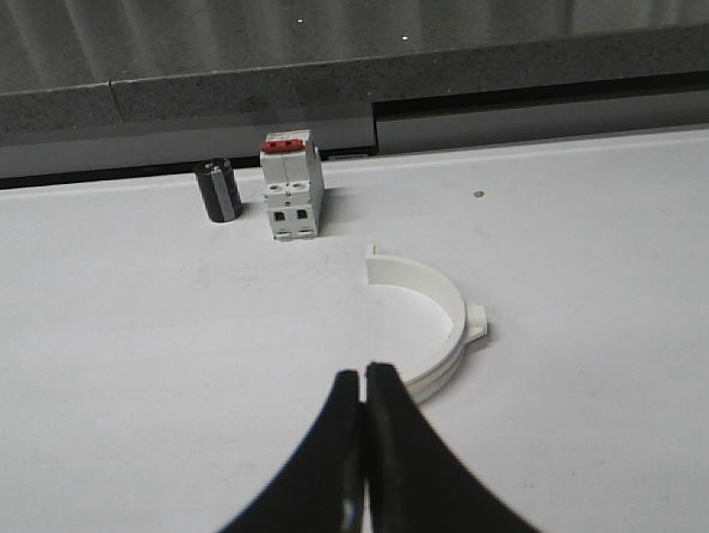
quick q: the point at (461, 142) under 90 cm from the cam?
yes
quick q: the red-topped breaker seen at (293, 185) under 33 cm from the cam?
no
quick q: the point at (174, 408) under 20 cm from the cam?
no
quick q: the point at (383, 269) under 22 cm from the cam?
no
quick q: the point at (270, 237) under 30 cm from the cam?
no
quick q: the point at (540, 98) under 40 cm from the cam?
no
